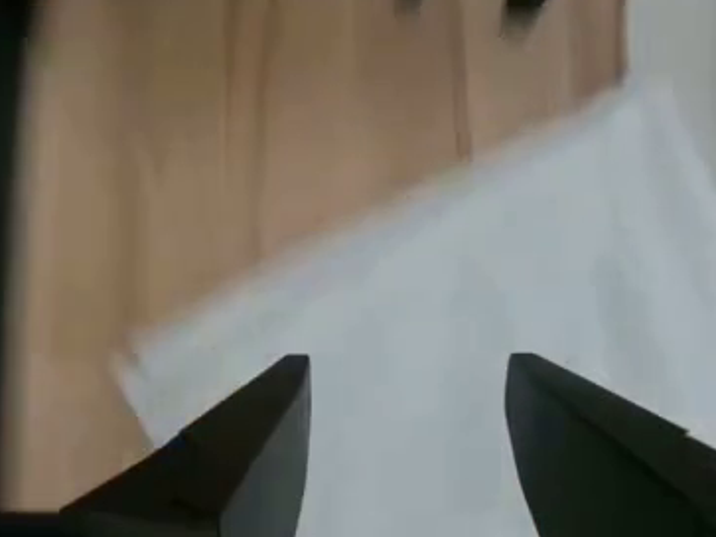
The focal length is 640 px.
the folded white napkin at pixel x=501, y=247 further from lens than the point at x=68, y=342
yes
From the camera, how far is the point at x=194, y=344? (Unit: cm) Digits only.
17.7
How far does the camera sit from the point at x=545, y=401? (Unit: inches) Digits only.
3.5
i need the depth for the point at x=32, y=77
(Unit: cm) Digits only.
17.2
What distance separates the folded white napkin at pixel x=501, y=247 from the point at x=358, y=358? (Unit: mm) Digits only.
67
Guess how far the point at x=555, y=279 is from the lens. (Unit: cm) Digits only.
23.2
